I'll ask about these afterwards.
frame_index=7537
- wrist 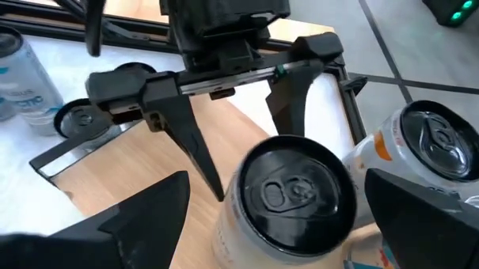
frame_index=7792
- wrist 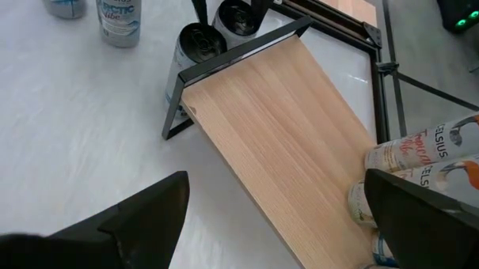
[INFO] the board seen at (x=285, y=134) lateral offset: Right by 3 centimeters
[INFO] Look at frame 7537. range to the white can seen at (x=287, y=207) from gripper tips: 1 centimeter
